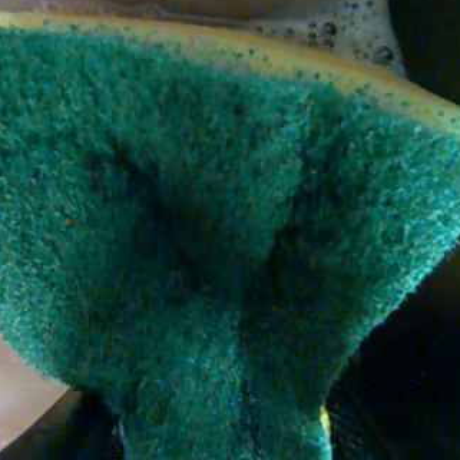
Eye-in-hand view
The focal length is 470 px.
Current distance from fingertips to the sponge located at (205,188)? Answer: approx. 1.9 inches
